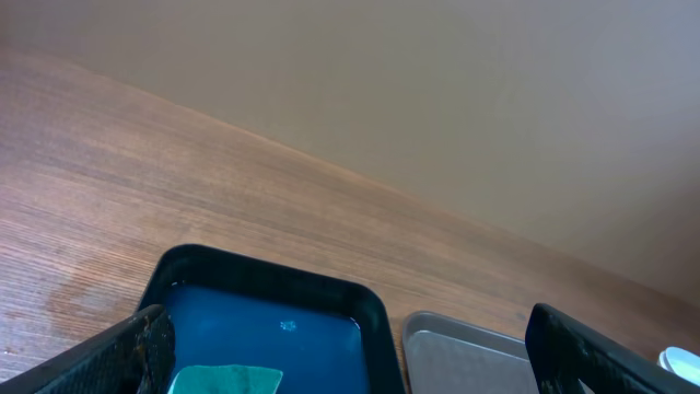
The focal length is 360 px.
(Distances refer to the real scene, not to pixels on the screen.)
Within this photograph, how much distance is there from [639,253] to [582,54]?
0.50 m

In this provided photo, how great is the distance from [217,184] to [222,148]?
0.10m

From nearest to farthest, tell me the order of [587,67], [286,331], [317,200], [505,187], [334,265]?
1. [286,331]
2. [334,265]
3. [317,200]
4. [587,67]
5. [505,187]

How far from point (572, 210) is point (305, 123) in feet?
1.82

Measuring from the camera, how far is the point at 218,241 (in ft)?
1.17

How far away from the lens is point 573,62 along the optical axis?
1.819ft

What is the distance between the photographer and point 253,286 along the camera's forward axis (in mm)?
304

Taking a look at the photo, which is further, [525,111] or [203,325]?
[525,111]

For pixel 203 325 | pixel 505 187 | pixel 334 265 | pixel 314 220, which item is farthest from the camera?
pixel 505 187

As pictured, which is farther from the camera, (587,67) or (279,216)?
(587,67)

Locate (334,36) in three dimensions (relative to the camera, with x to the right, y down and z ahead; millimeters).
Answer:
(-24, -238, 523)

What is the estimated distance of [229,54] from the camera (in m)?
0.53

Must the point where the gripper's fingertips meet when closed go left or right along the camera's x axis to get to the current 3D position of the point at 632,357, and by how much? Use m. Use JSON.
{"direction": "right", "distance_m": 0.053}

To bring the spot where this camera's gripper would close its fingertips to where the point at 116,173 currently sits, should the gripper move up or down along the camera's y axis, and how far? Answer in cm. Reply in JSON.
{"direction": "up", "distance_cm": 6.0}

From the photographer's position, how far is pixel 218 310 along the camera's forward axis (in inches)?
11.24

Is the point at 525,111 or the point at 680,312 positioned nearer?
the point at 525,111

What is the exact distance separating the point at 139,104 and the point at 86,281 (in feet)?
1.11

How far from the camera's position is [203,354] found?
0.824 ft

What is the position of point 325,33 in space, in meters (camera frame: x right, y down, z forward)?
(-0.037, -0.242, 0.520)

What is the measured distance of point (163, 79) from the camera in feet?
1.79

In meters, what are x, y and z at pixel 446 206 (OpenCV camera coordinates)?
(0.186, 0.016, 0.688)

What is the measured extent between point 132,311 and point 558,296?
0.60 metres

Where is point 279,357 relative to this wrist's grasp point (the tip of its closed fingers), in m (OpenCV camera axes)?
(-0.054, 0.090, 0.179)

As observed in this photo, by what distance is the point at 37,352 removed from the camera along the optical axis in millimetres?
213

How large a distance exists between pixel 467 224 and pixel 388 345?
424 mm

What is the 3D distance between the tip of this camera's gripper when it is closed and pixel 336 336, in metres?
0.24

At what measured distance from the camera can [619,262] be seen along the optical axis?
0.79 meters
